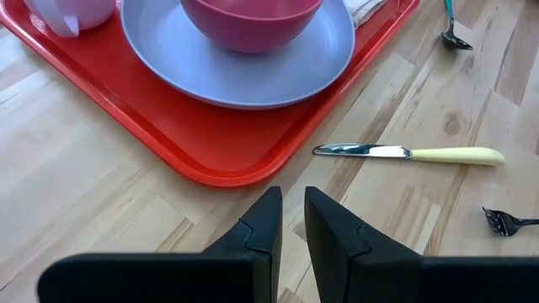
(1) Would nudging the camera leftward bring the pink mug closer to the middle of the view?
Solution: yes
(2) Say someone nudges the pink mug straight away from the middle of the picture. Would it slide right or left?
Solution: left
